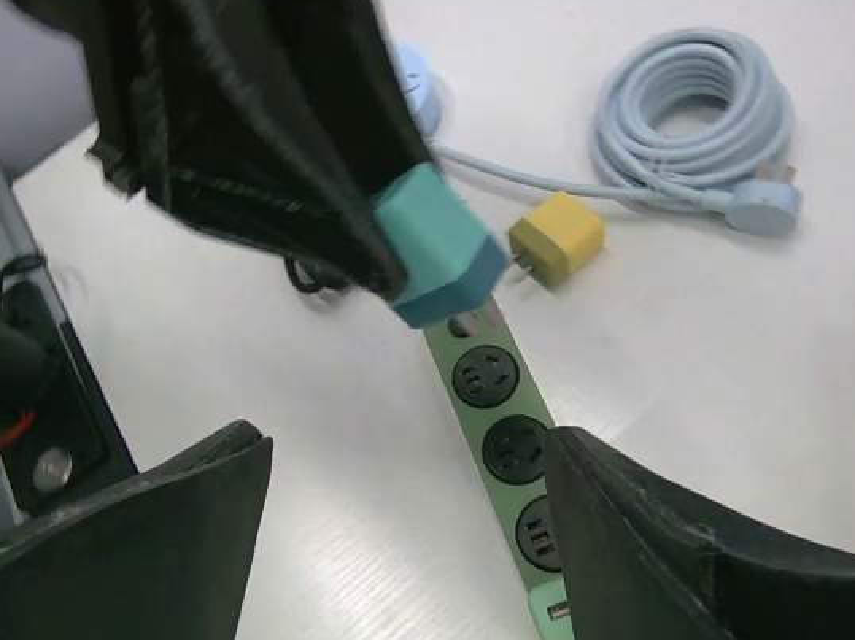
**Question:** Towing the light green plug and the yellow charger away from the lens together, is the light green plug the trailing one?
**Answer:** yes

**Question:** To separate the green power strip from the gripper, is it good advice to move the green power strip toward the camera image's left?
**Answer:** no

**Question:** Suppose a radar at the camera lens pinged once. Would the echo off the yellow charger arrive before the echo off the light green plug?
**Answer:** no

